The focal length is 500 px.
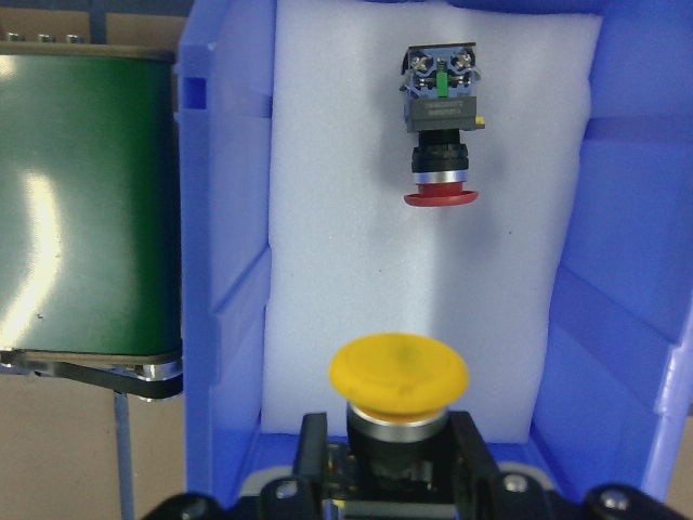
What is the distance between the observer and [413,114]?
243 mm

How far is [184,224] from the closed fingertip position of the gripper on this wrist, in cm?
10.3

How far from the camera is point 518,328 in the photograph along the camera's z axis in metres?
0.30

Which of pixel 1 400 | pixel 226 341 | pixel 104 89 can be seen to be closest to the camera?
pixel 226 341

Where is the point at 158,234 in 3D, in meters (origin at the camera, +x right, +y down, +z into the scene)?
(-0.096, -0.013, 0.255)

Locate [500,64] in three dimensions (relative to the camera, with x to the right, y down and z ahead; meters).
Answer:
(0.081, -0.104, 0.267)

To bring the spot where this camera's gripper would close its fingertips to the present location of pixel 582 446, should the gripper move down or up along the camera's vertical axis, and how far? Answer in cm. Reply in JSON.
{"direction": "down", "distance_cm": 4.2}

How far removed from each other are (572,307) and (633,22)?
145mm

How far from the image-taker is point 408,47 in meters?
0.27

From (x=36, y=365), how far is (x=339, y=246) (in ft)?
0.58

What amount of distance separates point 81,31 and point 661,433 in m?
0.37

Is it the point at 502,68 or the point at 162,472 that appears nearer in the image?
the point at 502,68

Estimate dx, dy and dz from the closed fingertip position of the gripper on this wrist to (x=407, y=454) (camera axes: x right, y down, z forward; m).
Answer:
(0.004, -0.006, -0.025)

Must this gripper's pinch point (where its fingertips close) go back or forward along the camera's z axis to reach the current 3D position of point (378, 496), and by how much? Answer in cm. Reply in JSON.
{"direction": "back", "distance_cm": 2.9}

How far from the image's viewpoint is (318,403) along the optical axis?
0.32m

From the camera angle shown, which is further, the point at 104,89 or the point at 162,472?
the point at 162,472

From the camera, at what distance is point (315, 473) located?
121mm

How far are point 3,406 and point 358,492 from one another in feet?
1.14

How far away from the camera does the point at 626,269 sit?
9.26 inches

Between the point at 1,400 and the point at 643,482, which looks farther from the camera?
the point at 1,400

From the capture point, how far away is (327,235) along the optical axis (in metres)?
0.29

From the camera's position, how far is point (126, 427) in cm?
36.7

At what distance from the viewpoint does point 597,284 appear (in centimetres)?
25.8

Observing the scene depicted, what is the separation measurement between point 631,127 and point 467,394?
0.18 meters

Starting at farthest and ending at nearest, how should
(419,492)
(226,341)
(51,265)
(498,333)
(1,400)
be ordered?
(1,400)
(498,333)
(51,265)
(226,341)
(419,492)

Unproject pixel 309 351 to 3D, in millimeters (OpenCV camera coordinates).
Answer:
(-24, 56, 310)

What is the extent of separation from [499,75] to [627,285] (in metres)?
0.13
